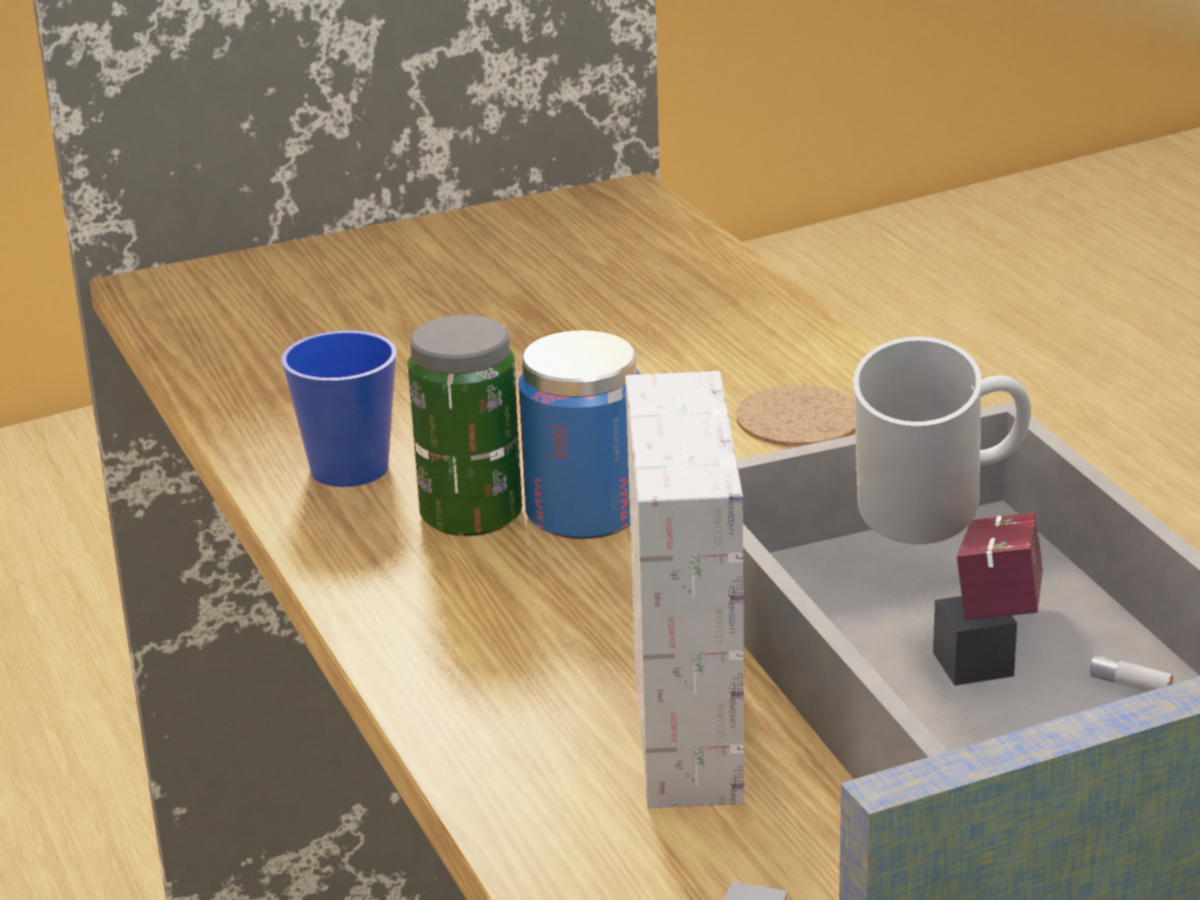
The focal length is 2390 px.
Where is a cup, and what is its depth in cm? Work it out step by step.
Location: (343, 404)
Edges: (339, 331), (339, 486)
Size in pixels = 486 − 331 = 155 px
Physical size ≈ 11.9 cm
Distance from the camera = focal length × physical size / size in pixels = 2390 × 11.9 / 155 = 183.5 cm
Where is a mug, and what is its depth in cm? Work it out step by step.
Location: (929, 458)
Edges: (869, 526), (968, 354)
Size in pixels = √((968 − 869)² + (526 − 354)²) = 198 px
Physical size ≈ 13.3 cm
Distance from the camera = focal length × physical size / size in pixels = 2390 × 13.3 / 198 = 160.5 cm
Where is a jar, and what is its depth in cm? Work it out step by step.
Location: (576, 433)
Edges: (568, 537), (582, 331)
Size in pixels = √((582 − 568)² + (537 − 331)²) = 206 px
Physical size ≈ 14.6 cm
Distance from the camera = focal length × physical size / size in pixels = 2390 × 14.6 / 206 = 169.4 cm
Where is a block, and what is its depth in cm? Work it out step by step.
Location: (973, 644)
Edges: (933, 641), (1015, 641)
Size in pixels = 1015 − 933 = 82 px
Physical size ≈ 5.4 cm
Distance from the camera = focal length × physical size / size in pixels = 2390 × 5.4 / 82 = 157.4 cm
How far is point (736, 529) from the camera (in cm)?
132.6
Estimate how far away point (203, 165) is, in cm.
214.4
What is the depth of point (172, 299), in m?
2.099
